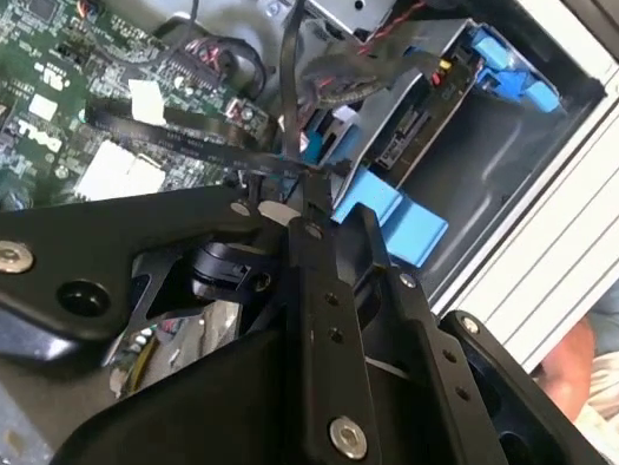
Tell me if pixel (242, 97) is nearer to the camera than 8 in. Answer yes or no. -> no
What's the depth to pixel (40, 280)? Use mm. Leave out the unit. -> 66
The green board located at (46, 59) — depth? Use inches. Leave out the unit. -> 11.0
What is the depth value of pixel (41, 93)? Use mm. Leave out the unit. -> 286
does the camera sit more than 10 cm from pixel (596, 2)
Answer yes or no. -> yes
